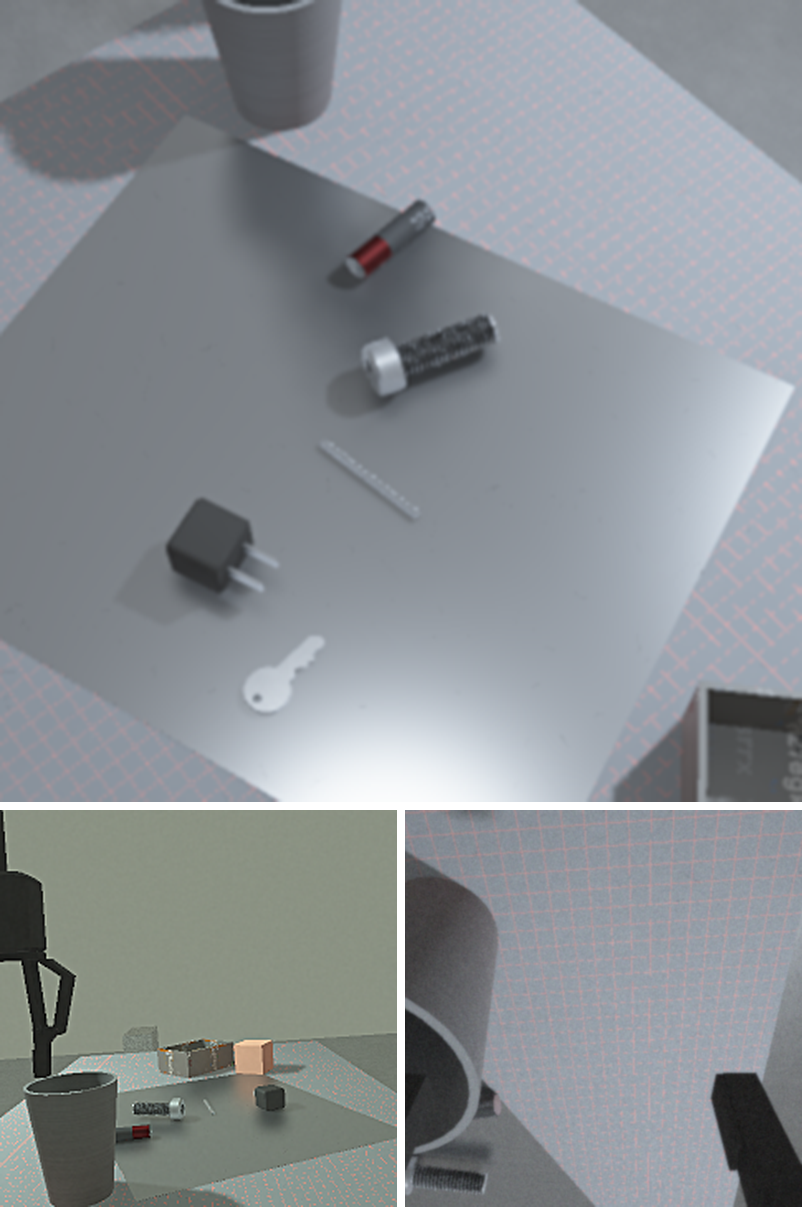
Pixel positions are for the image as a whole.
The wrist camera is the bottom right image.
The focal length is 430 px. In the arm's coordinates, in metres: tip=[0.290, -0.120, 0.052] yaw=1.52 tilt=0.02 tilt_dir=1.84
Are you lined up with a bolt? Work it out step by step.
Bolt: at (437, 1178)
Where the gripper would land: (580, 922)
Error right in the picture: about -0.107 m
Error up in the picture: about -0.184 m
Picture right, in the arm's axes = (cos(yaw), sin(yaw)) = (cos(1.52), sin(1.52)) = (0.051, 0.999)
Picture up, in the arm's axes = (-sin(yaw), cos(yaw)) = (-0.999, 0.051)
Move = error right * picture right + error up * picture up = -0.107 * (0.051, 0.999) + (-0.184) * (-0.999, 0.051) = (0.178, -0.116) m
New position = tip + move = (0.290, -0.120) + (0.178, -0.116) = (0.468, -0.236) m
Length of the move = sqrt(0.178^2 + (-0.116)^2) = 0.212 m
Lined up (within 0.02 m)? 0.212 >= 0.02, so no
